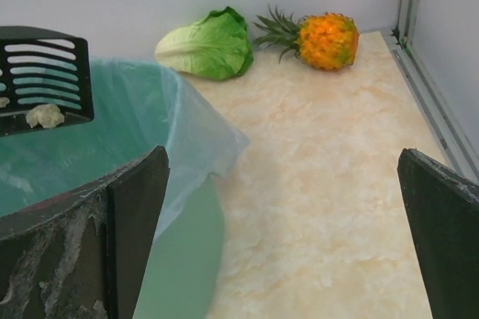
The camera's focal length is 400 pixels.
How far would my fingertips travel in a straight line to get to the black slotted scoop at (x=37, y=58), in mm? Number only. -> 289
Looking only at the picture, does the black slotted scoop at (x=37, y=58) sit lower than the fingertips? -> no
